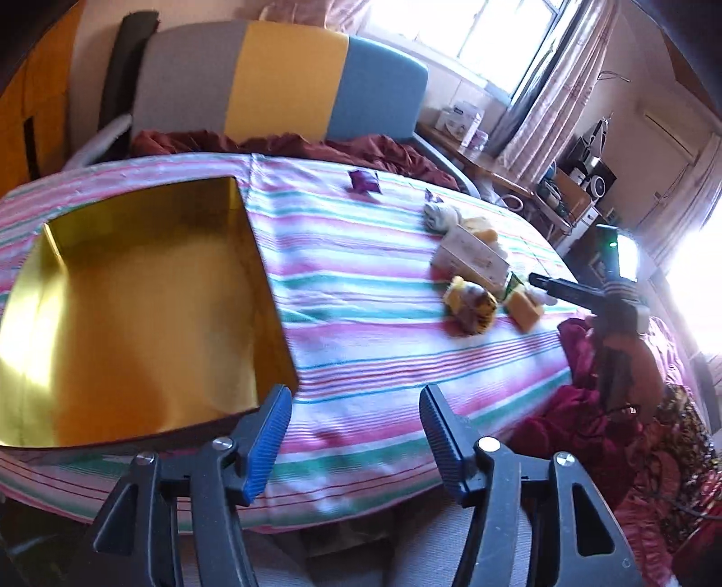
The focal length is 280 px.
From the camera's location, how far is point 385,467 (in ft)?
0.632

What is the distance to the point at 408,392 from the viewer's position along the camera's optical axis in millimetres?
233

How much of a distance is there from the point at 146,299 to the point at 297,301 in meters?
0.152

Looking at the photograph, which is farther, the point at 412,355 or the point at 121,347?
the point at 412,355

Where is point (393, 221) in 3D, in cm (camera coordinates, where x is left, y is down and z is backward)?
(-6.3, -15.0, -42.5)

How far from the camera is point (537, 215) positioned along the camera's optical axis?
164.9 centimetres

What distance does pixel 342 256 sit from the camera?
322 millimetres

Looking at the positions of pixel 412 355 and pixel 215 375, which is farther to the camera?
pixel 412 355

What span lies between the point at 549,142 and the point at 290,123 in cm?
160.0

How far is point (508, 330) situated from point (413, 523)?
0.927ft

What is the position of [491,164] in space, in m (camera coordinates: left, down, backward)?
(-0.733, -0.807, -1.188)

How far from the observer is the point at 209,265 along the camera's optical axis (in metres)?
0.257

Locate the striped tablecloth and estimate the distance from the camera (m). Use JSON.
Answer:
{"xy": [361, 316], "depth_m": 0.272}

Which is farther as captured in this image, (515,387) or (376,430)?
(515,387)

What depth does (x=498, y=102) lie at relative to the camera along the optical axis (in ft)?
3.830

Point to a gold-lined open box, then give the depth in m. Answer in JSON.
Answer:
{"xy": [135, 311], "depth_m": 0.199}

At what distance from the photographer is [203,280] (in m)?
0.243

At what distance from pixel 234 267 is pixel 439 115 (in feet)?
5.053

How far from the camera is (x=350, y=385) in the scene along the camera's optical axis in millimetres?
222
